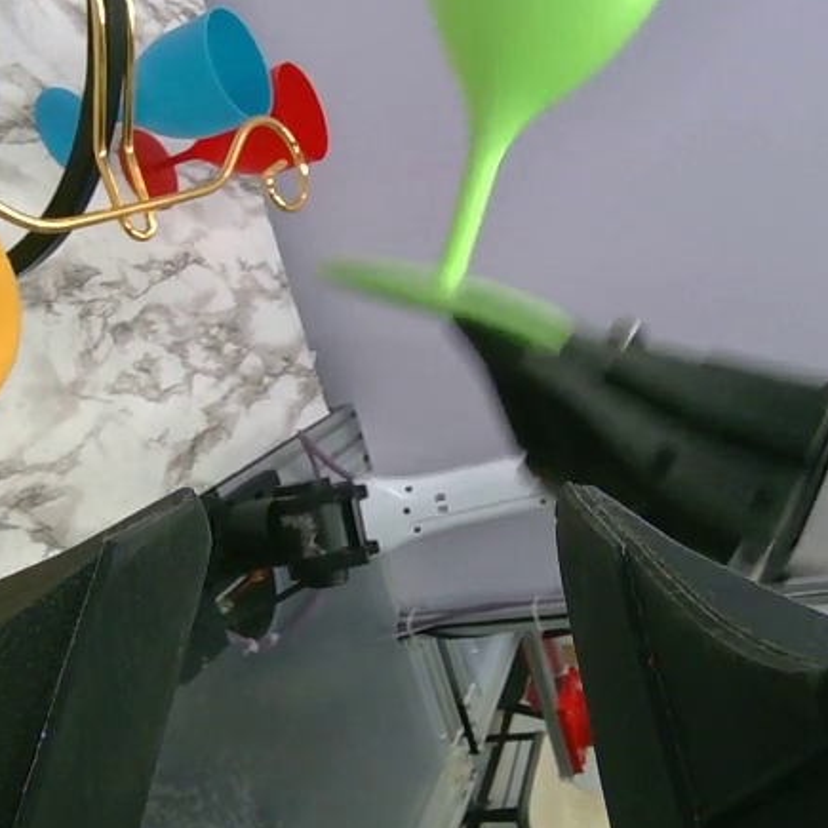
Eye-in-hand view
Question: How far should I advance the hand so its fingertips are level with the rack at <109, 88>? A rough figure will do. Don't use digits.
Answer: One hundred seventy-six millimetres

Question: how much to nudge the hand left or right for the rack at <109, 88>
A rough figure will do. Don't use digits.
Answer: Left: one hundred one millimetres

